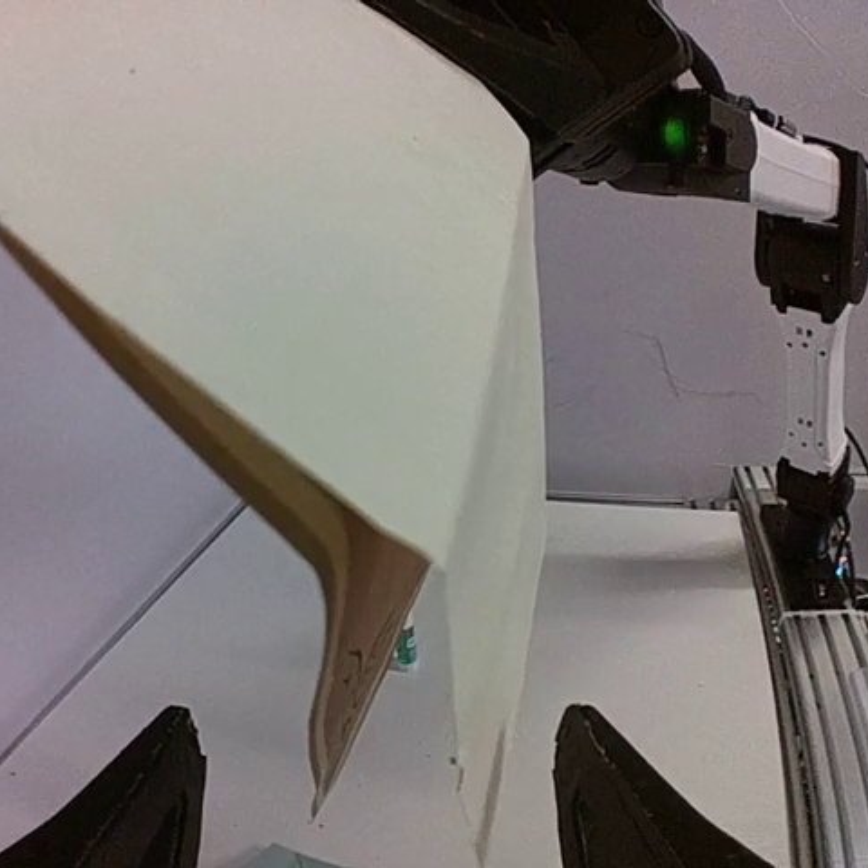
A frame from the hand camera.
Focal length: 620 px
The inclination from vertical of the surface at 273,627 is 90 deg.
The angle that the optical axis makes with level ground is 25 deg.
